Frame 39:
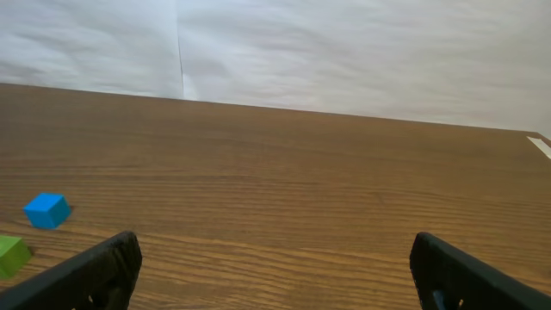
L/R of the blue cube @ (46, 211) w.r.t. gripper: Left.
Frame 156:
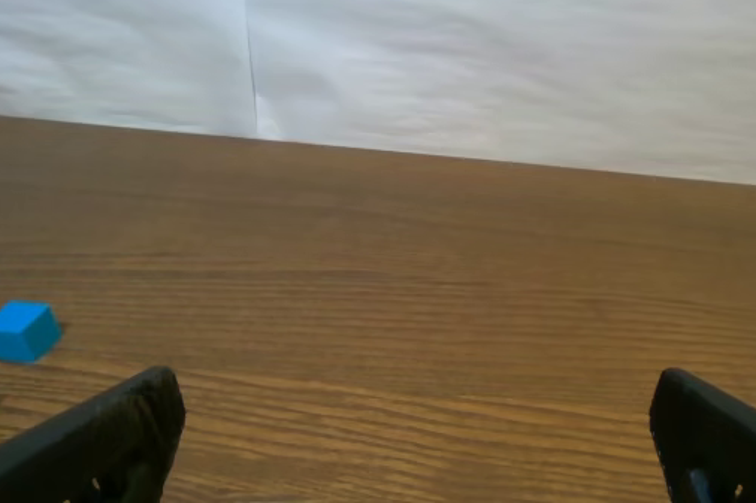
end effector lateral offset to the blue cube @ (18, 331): Left by 245 mm.
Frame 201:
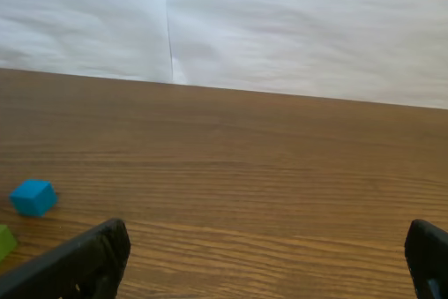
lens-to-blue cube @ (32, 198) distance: 295 mm.
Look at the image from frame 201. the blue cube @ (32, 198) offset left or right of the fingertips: Left by 244 mm.
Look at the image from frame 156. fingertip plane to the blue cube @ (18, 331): 156 mm.
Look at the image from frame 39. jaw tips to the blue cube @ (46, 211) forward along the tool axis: 156 mm.
